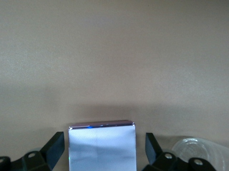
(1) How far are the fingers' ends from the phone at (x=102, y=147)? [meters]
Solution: Straight-line range from the fingertips to the phone at (x=102, y=147): 0.015m.
